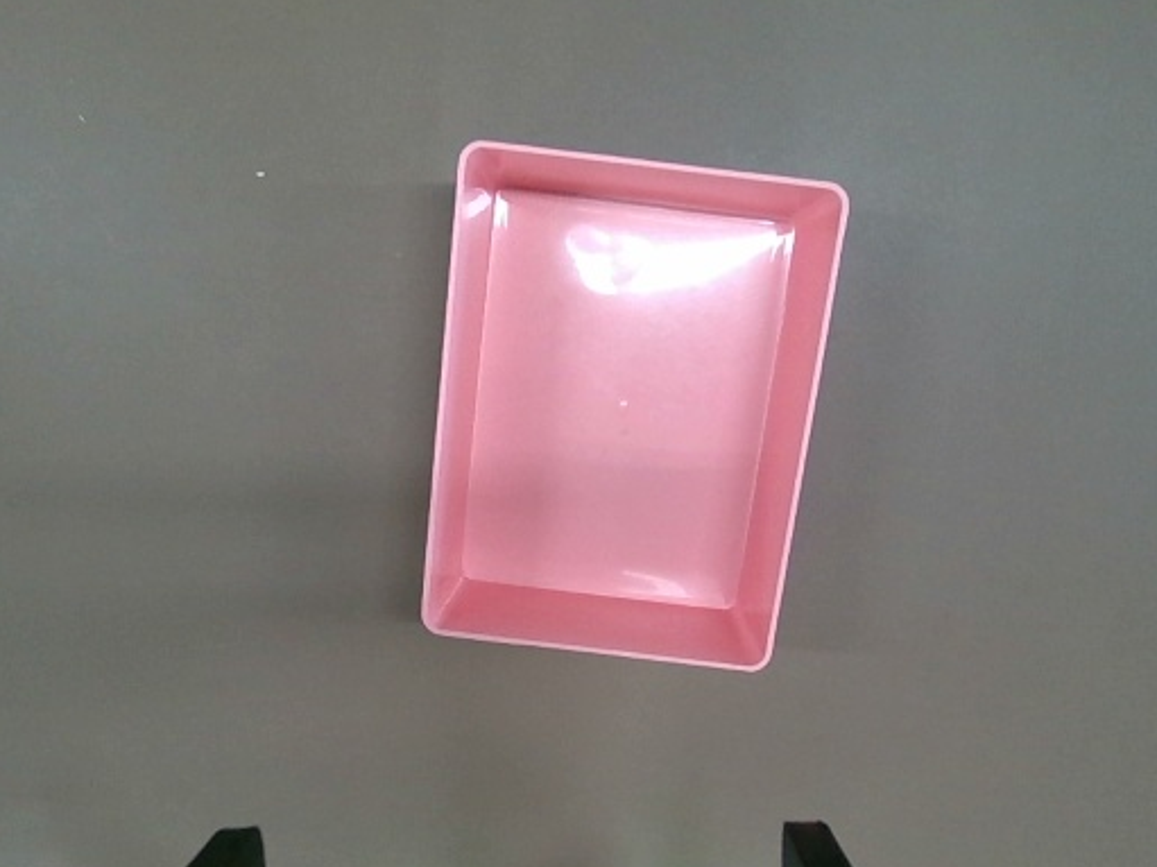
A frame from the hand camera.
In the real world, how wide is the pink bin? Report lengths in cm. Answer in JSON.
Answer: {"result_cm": 24.5}
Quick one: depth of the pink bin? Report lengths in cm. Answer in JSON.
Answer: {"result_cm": 64.5}
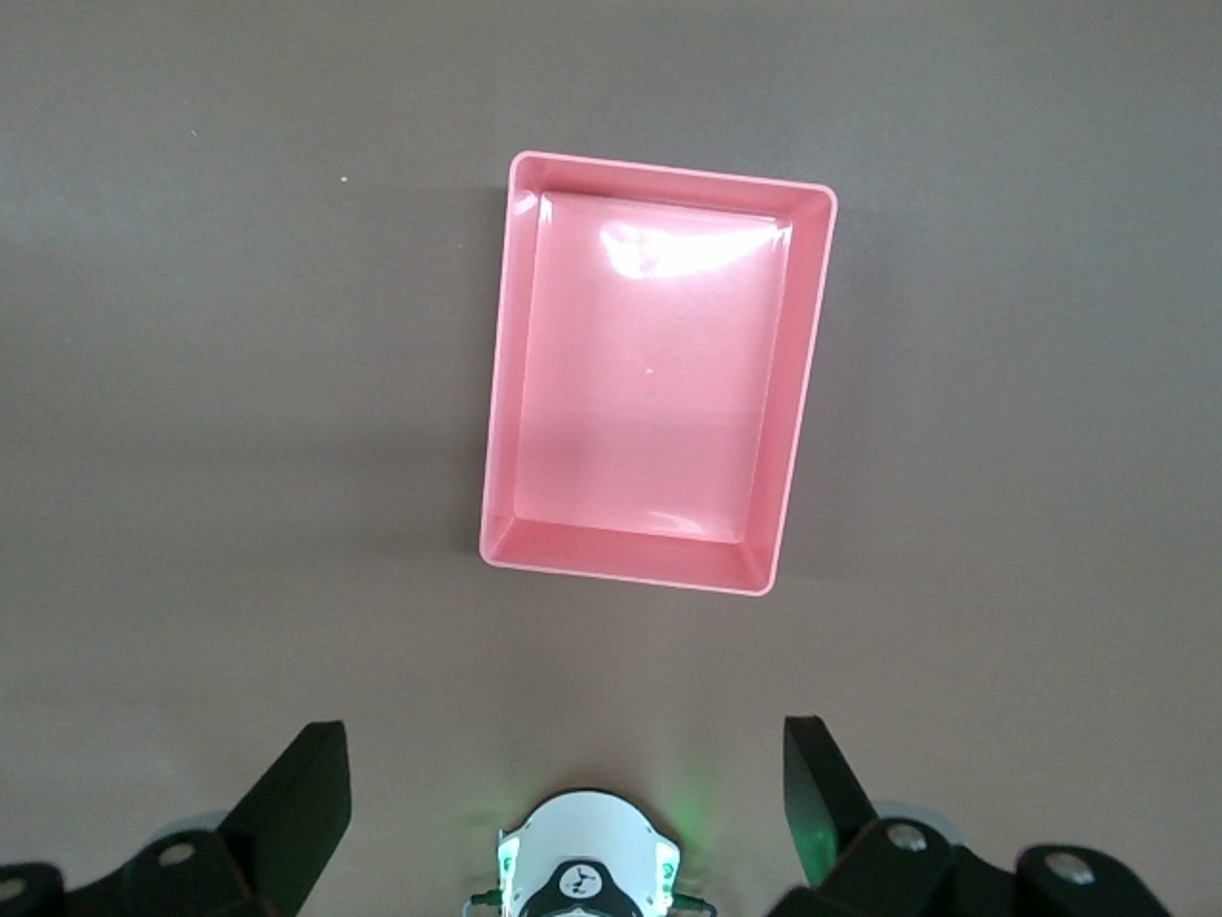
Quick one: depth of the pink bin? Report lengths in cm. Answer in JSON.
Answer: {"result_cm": 64.8}
